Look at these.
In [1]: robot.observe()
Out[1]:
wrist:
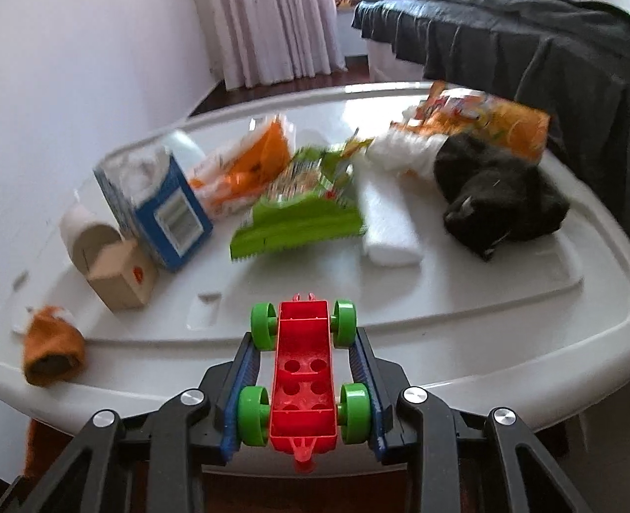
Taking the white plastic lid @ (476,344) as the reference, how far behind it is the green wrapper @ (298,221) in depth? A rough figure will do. 0.04 m
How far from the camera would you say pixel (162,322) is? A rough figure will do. 0.17 m
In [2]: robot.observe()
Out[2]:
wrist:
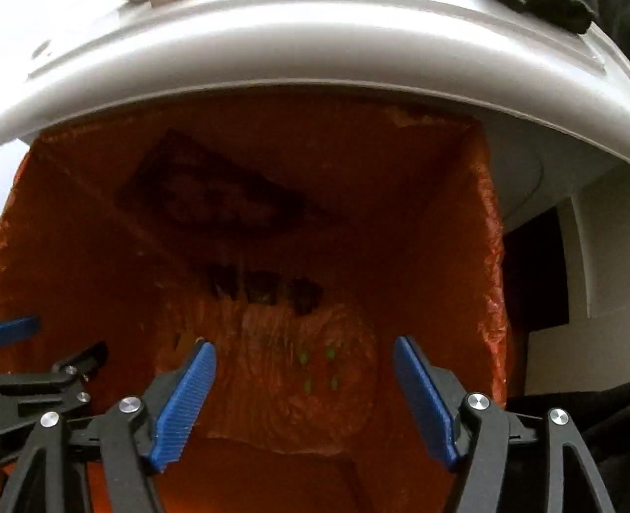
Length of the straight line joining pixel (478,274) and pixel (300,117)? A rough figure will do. 0.12 m
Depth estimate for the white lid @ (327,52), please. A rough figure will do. 0.11 m
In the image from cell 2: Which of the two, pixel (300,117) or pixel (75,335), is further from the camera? pixel (75,335)
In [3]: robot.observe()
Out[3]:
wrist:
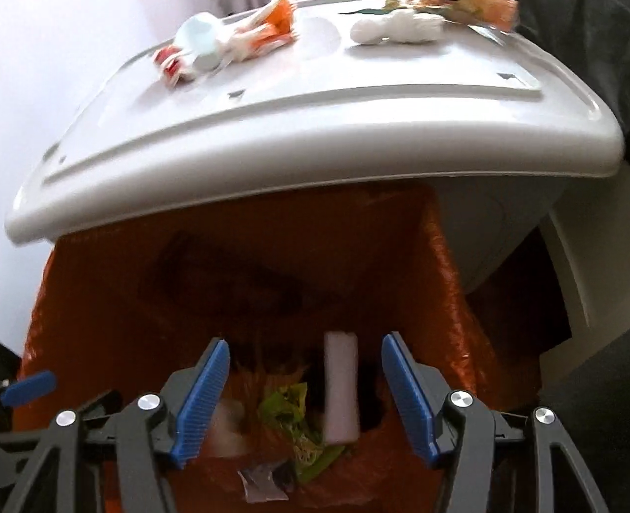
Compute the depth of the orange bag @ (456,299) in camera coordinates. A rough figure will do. 0.15 m
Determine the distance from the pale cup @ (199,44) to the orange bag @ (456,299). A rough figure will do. 0.36 m
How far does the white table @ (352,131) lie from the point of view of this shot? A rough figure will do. 0.15 m
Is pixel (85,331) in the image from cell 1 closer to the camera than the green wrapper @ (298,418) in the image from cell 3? yes
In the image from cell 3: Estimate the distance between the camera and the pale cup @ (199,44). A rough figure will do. 0.27 m
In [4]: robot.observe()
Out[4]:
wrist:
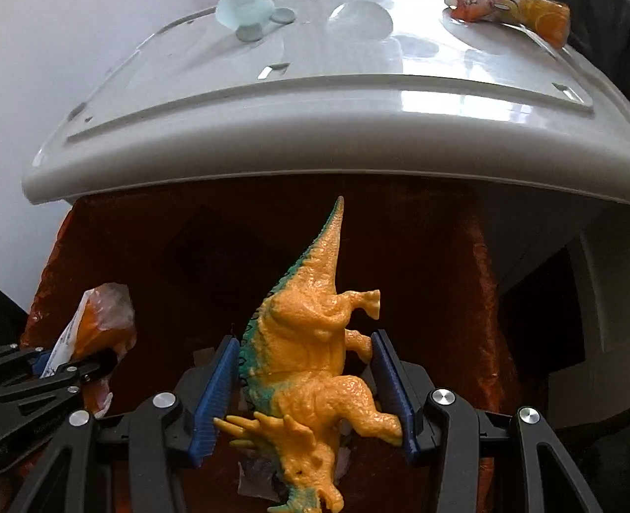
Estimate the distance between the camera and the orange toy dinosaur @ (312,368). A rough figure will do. 0.09 m
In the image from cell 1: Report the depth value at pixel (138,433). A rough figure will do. 0.06 m
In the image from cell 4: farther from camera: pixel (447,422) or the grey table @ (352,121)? the grey table @ (352,121)
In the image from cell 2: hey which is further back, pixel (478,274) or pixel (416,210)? pixel (416,210)
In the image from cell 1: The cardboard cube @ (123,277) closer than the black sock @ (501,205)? no
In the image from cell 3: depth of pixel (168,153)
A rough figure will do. 0.17 m
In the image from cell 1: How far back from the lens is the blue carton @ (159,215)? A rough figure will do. 0.18 m
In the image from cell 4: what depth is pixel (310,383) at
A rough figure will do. 0.09 m
